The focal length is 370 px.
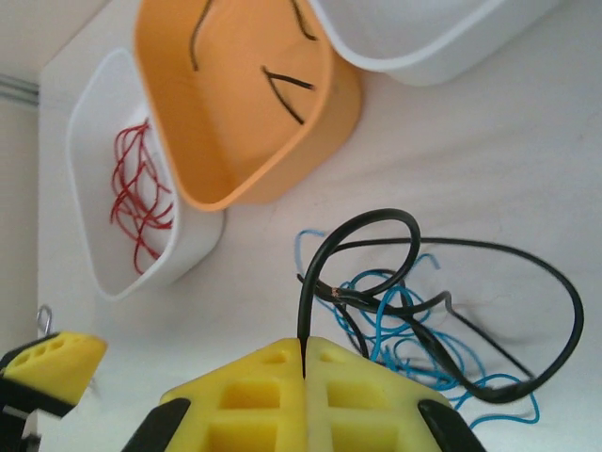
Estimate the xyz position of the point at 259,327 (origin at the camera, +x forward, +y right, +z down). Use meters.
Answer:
(0.326, -0.035, 0.089)

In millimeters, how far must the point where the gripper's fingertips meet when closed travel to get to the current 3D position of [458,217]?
174

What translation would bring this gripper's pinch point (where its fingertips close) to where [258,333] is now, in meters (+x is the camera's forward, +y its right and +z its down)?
(0.233, -0.038, 0.062)

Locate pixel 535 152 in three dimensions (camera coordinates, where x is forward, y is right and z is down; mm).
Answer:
(208, 134, -42)

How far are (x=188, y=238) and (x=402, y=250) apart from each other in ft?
0.578

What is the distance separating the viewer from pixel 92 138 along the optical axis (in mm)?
453

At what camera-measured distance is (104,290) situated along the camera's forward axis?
369mm

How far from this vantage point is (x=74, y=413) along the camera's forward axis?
0.534 meters

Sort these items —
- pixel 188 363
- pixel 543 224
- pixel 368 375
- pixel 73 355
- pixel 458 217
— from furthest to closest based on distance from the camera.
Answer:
pixel 188 363 → pixel 73 355 → pixel 458 217 → pixel 543 224 → pixel 368 375

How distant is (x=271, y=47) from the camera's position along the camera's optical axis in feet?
1.084

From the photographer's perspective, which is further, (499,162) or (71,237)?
(71,237)

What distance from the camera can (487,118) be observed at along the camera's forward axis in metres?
0.223

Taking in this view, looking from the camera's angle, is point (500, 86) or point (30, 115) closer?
point (500, 86)

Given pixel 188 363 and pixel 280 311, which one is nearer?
pixel 280 311

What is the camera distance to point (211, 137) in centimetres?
35.6

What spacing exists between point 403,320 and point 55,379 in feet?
0.825

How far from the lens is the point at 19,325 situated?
2.168 feet

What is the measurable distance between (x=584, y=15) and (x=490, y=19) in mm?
68

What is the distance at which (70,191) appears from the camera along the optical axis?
578 millimetres

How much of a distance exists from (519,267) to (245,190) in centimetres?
17.6

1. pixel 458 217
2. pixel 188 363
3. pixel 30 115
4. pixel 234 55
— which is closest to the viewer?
pixel 458 217

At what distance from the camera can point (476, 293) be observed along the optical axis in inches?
8.78

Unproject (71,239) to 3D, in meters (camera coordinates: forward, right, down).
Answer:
(0.568, -0.353, 0.021)

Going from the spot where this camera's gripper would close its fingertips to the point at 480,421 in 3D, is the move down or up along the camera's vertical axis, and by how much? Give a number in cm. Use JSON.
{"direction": "down", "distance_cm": 8.2}

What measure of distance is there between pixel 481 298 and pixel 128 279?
0.341 metres

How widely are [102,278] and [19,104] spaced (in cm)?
56.3

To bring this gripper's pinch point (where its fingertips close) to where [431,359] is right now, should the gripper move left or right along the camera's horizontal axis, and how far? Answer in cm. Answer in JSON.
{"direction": "right", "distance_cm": 8.3}
